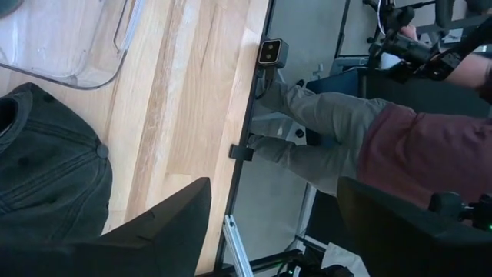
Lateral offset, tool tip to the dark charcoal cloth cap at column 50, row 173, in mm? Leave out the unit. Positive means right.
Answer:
-227
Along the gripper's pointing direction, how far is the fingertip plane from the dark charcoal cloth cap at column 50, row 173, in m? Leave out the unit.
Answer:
0.144
